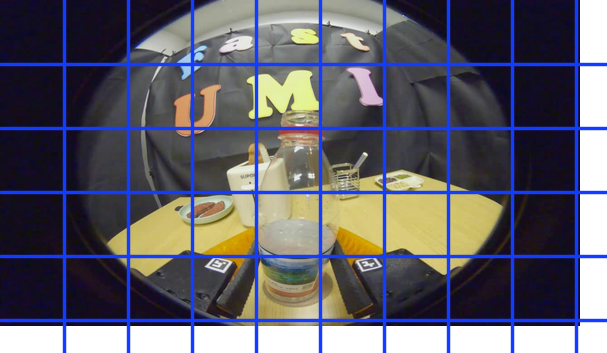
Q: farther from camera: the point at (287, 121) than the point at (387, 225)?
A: no
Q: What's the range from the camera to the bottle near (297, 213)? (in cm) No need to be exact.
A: 9 cm
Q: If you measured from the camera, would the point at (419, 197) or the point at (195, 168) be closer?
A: the point at (419, 197)
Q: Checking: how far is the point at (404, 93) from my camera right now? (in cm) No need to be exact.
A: 63 cm
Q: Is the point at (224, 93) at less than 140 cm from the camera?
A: yes
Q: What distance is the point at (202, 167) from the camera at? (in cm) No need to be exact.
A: 63 cm
